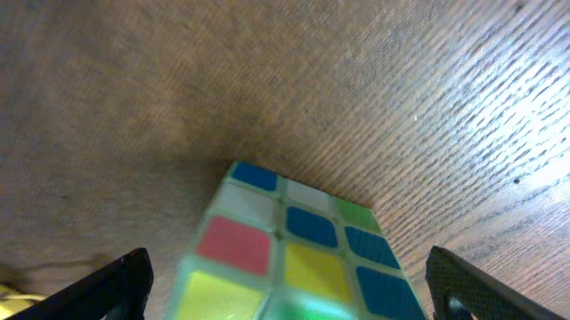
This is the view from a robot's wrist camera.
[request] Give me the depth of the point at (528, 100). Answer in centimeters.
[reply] ~10 centimeters
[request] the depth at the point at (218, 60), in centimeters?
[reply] ~10 centimeters
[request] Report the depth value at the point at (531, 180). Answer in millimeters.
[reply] ~106 millimeters
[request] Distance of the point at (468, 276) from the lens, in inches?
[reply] ~3 inches
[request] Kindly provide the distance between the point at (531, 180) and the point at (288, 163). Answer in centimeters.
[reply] ~9 centimeters
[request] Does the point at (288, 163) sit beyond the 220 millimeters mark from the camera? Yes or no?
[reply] no
